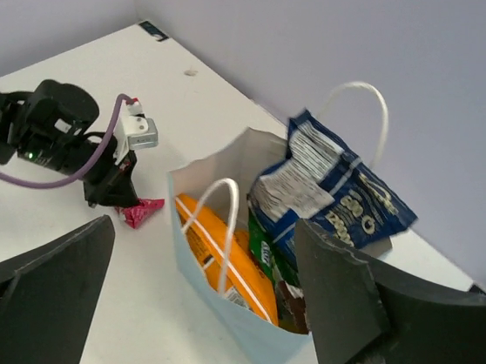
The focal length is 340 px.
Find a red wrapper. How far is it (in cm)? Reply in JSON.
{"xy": [135, 215], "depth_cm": 57.6}
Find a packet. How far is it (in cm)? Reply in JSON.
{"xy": [323, 185], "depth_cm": 32.8}
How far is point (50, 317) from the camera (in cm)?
9.4
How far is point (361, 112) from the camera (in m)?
0.585
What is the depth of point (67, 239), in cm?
11.4
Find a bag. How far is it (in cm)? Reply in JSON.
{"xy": [268, 346], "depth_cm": 34.0}
